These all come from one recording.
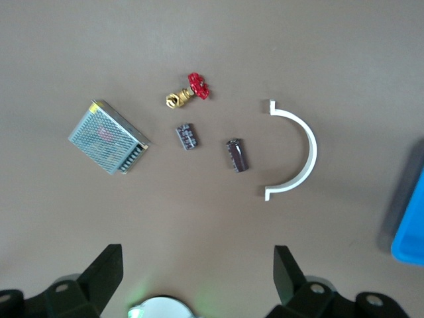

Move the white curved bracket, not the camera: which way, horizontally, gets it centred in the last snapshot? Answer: left
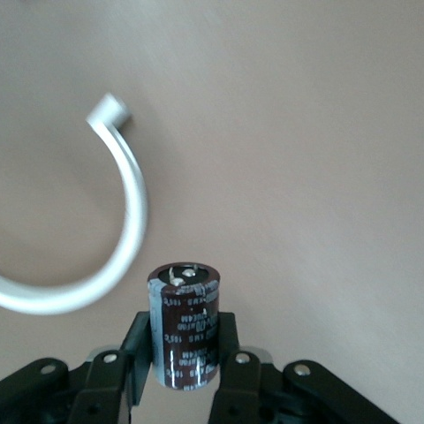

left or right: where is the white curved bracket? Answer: left
